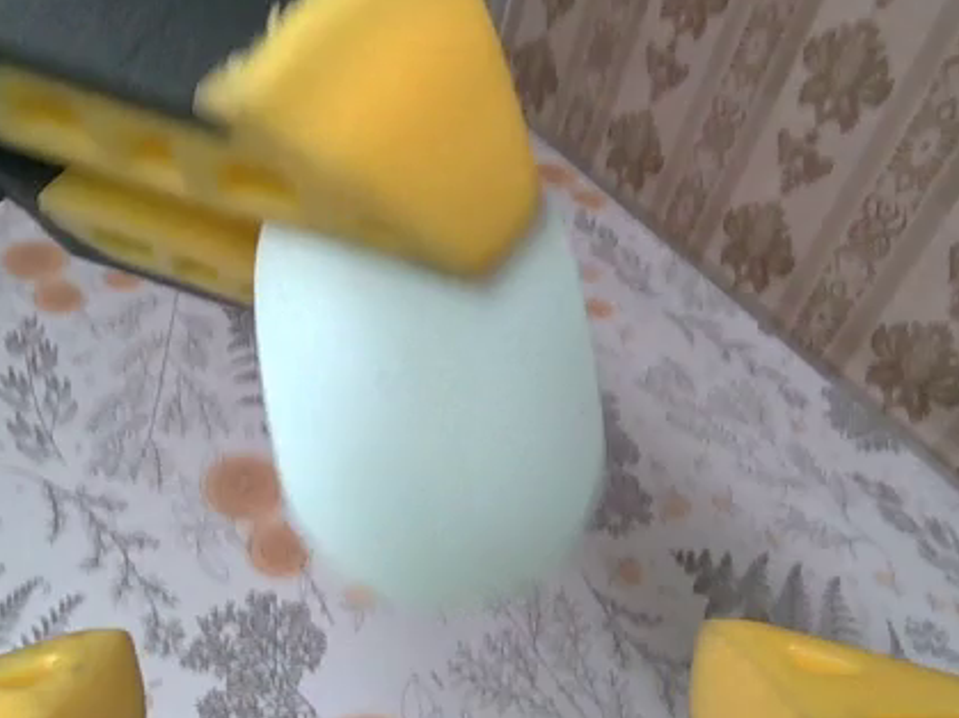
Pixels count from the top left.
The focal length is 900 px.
Guess how far the case @ x=429, y=410 is from the lens. Use mm. Leave out the unit.
Answer: 102
If I want the jaws centered on the case @ x=429, y=410 vertically in the wrist view, how far up or down do I go? Use mm. Leave out the unit. Count up as positive.
Answer: 20
